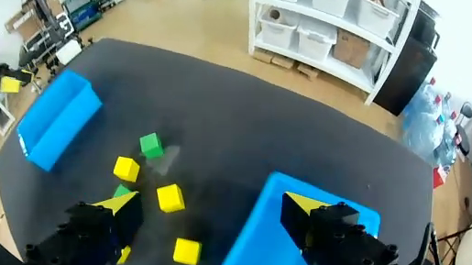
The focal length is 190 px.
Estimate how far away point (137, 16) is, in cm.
242.8
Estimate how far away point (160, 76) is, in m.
0.436
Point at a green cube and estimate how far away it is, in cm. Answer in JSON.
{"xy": [151, 144], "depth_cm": 30.0}
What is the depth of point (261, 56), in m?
1.536
